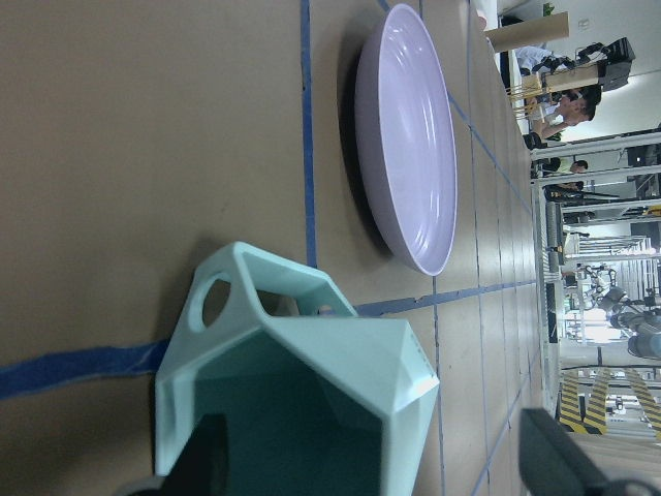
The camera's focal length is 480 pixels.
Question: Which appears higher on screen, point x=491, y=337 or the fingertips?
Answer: Point x=491, y=337 is higher in the shot.

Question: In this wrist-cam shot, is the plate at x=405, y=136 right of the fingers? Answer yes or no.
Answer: yes

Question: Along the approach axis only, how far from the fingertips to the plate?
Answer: Looks like 25 cm.

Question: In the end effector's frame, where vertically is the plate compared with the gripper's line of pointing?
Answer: Target offset 12 cm up.

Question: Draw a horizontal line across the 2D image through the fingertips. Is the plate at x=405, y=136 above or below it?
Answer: In the 2D image, the plate at x=405, y=136 is above the fingertips.

